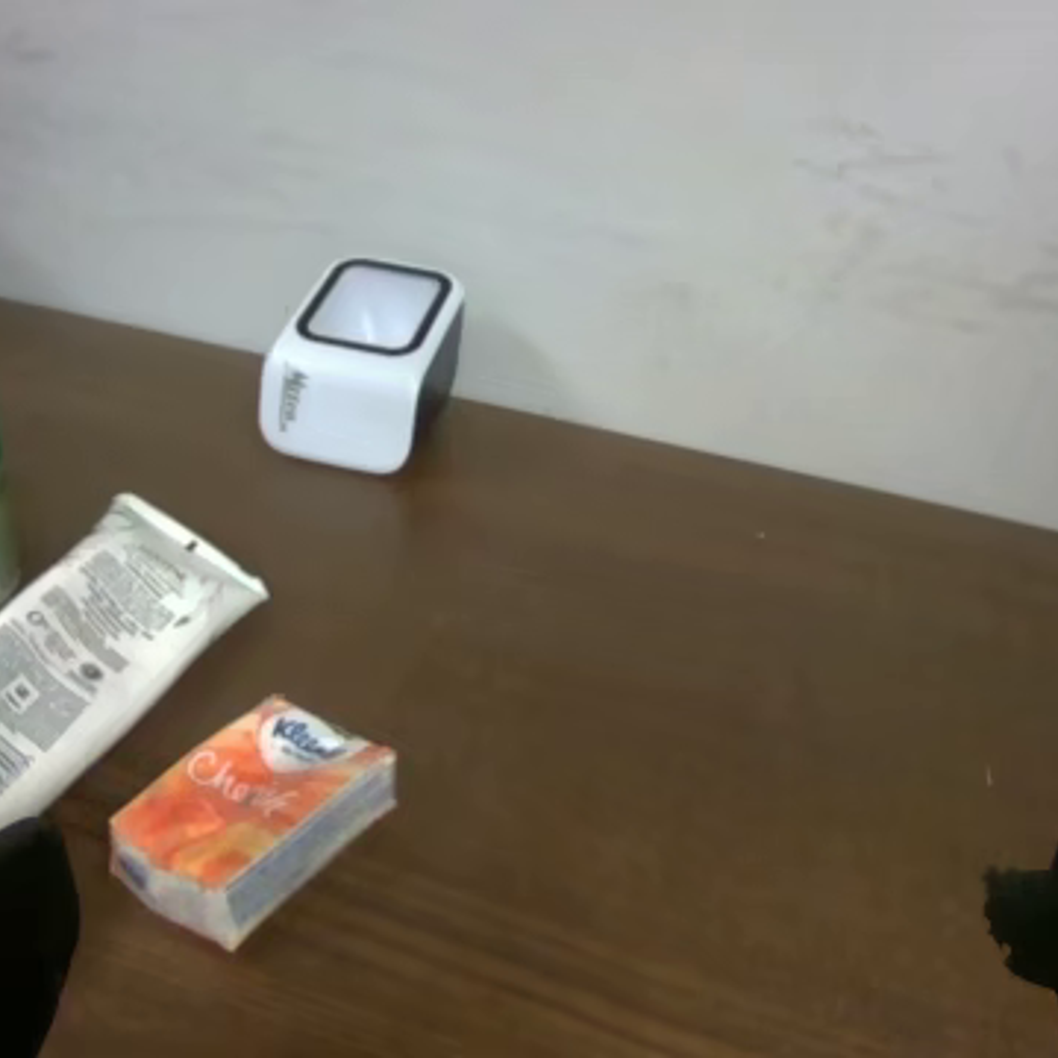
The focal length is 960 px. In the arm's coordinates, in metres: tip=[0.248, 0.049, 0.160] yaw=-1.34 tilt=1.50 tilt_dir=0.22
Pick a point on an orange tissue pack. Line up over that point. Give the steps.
Orange tissue pack: at (257, 806)
Going straight down, the gripper lands: below the image
Gap right in the image ≈ -0.070 m
Gap up in the image ≈ 0.143 m
Image right, in the arm's axes = (cos(yaw), sin(yaw)) = (cos(-1.34), sin(-1.34)) = (0.229, -0.973)
Image up, in the arm's axes = (-sin(yaw), cos(yaw)) = (0.973, 0.229)
Move = gap right × image right + gap up × image up = -0.070 × (0.229, -0.973) + 0.143 × (0.973, 0.229) = (0.123, 0.101) m
New position = tip + move = (0.248, 0.049) + (0.123, 0.101) = (0.371, 0.150) m
Length of the move = √(0.123² + 0.101²) = 0.159 m
Lined up to begin with (within 0.02 m)? 0.159 ≥ 0.02, so no
